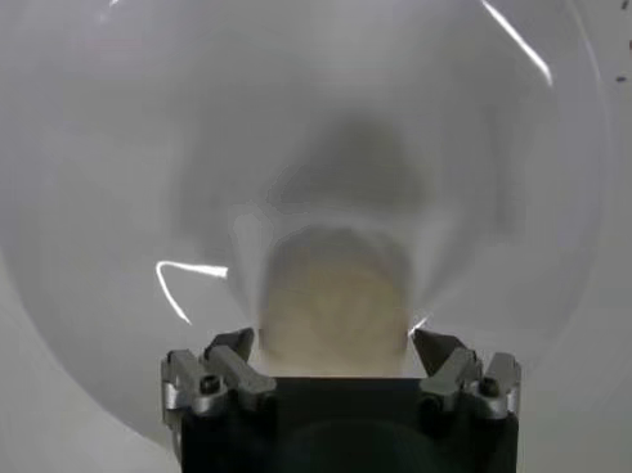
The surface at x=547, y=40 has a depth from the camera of 22.5cm.
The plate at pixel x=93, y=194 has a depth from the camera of 22.8cm.
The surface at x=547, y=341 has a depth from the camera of 26.1cm.
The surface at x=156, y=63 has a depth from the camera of 22.0cm.
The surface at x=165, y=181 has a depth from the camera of 23.2cm.
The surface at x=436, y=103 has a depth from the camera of 23.4cm.
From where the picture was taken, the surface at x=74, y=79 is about 21.2cm away.
